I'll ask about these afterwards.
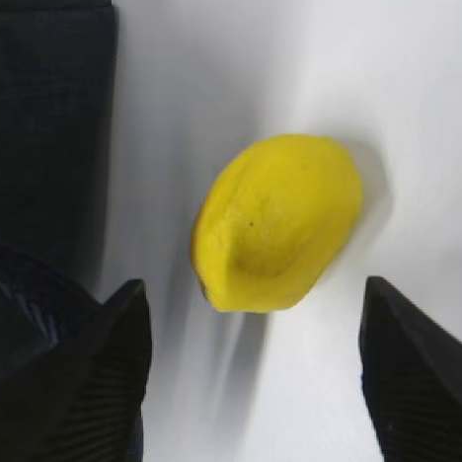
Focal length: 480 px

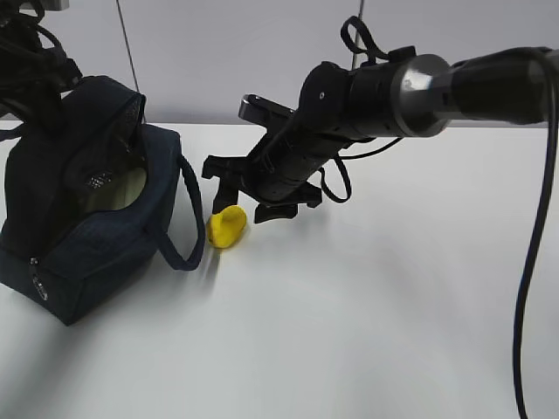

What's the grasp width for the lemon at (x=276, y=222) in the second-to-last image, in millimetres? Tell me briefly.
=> I'd estimate 65mm.
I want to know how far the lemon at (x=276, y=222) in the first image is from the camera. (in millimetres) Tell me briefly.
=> It's 141mm away.
